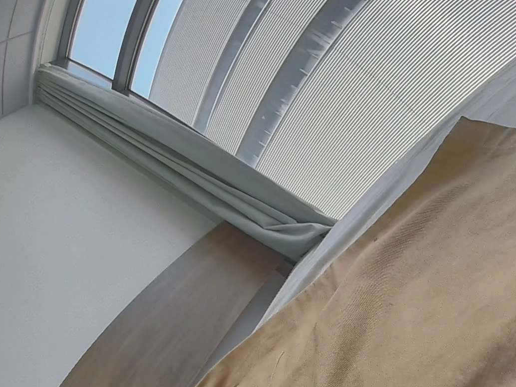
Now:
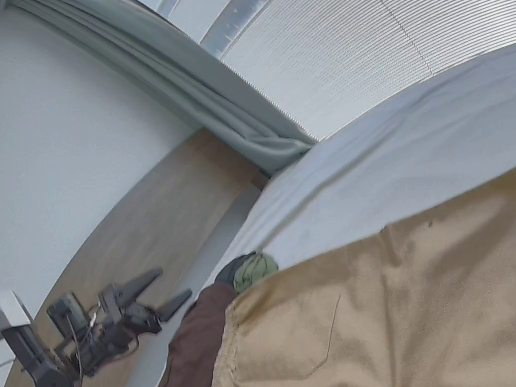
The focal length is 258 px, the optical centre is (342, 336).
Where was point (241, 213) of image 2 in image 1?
[264, 304]
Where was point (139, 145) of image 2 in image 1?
[159, 241]
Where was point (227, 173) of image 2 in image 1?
[250, 264]
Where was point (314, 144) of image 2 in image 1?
[334, 224]
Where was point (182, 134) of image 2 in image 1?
[204, 228]
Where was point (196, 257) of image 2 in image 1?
[214, 354]
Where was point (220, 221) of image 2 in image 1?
[242, 314]
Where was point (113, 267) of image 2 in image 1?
[125, 364]
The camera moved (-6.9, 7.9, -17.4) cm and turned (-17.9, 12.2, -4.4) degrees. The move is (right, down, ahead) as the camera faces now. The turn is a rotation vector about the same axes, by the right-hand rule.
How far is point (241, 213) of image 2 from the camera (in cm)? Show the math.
Same point in image 1: (264, 304)
Lens distortion: too large to triangulate
Depth ≈ 113.9 cm
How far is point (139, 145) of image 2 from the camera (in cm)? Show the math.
Same point in image 1: (159, 241)
Lens distortion: too large to triangulate
Depth ≈ 79.8 cm
